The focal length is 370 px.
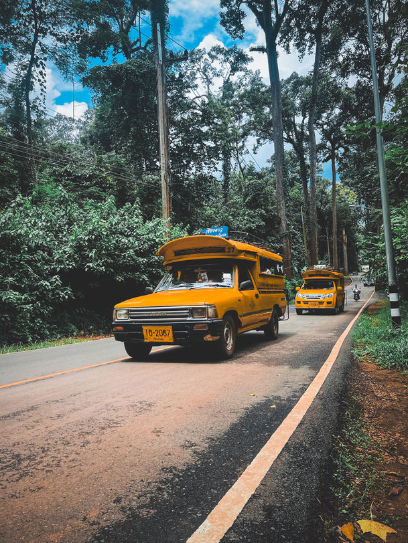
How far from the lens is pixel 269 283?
9.52 meters

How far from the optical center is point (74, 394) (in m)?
4.63

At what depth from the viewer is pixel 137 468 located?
260cm

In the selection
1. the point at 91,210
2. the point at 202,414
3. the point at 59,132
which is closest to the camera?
the point at 202,414

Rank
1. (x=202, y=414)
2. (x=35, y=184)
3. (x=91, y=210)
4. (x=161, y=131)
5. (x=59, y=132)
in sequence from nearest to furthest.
1. (x=202, y=414)
2. (x=91, y=210)
3. (x=161, y=131)
4. (x=35, y=184)
5. (x=59, y=132)

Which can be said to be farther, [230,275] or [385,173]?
[385,173]

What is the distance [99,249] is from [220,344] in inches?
269

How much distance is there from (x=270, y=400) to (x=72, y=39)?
29.4 metres

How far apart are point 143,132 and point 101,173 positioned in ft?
20.4

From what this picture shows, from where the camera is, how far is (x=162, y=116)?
17405 mm

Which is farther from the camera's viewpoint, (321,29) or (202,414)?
(321,29)

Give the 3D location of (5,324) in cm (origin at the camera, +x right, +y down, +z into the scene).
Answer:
(-532, 143, 976)

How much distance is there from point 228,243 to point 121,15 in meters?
28.1

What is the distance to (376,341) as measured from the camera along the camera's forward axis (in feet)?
25.8

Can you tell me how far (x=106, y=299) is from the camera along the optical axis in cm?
1359

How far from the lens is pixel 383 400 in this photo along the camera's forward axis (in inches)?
172

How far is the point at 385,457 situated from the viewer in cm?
284

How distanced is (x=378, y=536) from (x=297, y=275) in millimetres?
30963

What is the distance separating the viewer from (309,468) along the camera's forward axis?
2.57 metres

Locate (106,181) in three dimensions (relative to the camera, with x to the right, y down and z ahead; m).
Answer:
(-6.07, -5.59, 22.68)

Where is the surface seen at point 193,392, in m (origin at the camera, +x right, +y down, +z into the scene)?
(-0.13, 1.51, 4.53)

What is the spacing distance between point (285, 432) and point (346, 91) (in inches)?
1377

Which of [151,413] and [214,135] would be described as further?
[214,135]
